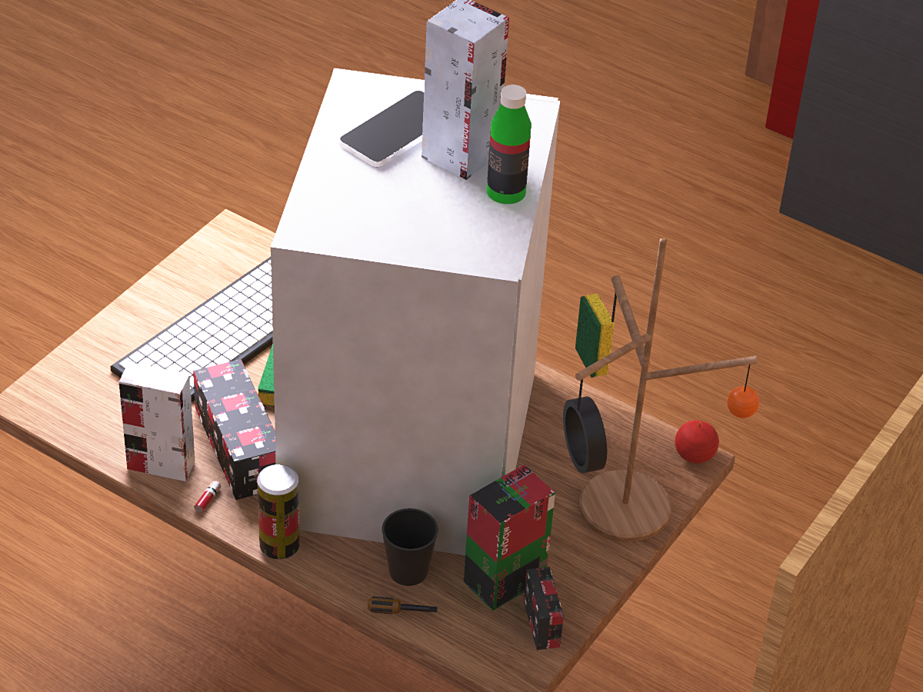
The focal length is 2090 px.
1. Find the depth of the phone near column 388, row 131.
2.62 metres
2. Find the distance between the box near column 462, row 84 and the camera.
2.48 metres
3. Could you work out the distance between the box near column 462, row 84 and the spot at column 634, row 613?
1.35 metres
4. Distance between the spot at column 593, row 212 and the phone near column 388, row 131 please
1.75 metres
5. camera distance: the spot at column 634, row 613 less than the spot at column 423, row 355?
no
